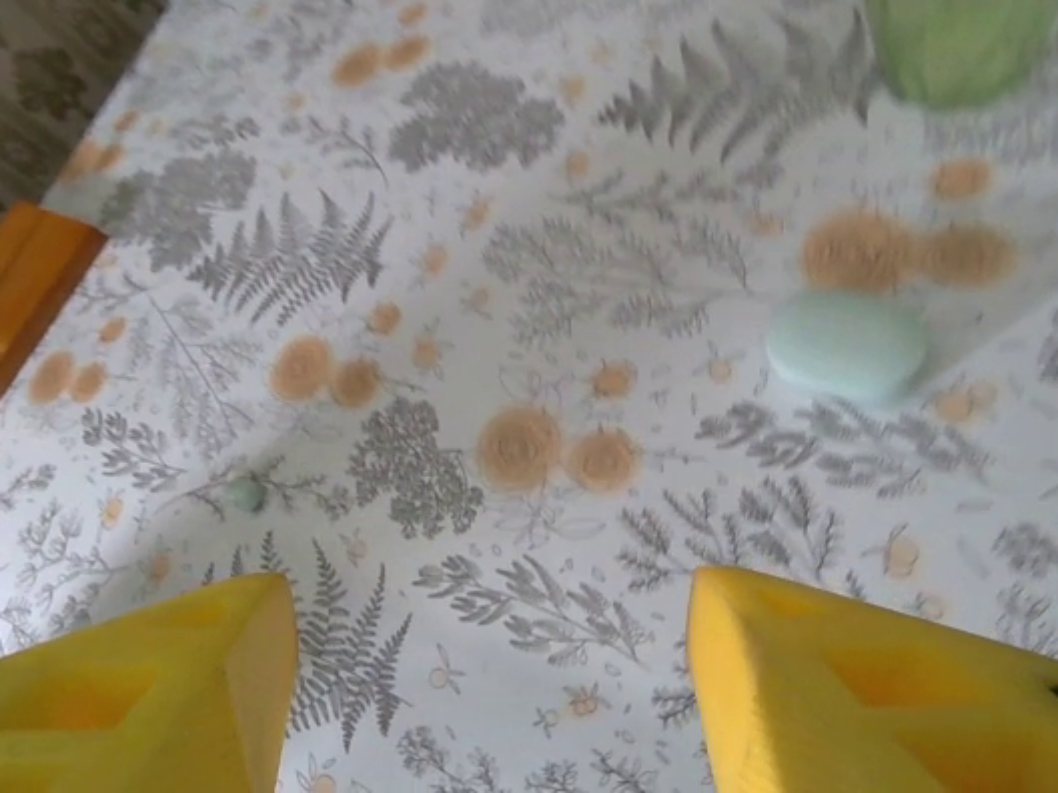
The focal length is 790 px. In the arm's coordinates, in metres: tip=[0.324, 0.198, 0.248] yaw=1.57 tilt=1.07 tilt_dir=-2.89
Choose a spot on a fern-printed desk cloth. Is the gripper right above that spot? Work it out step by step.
Fern-printed desk cloth: pixel (461, 193)
Spot straight below the gripper: (764, 738)
Gap right in the picture ≈ -0.114 m
Gap up in the picture ≈ 0.287 m
Picture right, in the arm's axes = (cos(yaw), sin(yaw)) = (cos(1.57), sin(1.57)) = (0.001, 1.000)
Picture up, in the arm's axes = (-sin(yaw), cos(yaw)) = (-1.000, 0.001)
Move = gap right × picture right + gap up × picture up = -0.114 × (0.001, 1.000) + 0.287 × (-1.000, 0.001) = (-0.287, -0.114) m
New position = tip + move = (0.324, 0.198) + (-0.287, -0.114) = (0.037, 0.084) m
Length of the move = √((-0.287)² + (-0.114)²) = 0.309 m
Lined up (within 0.02 m)? 0.309 ≥ 0.02, so no
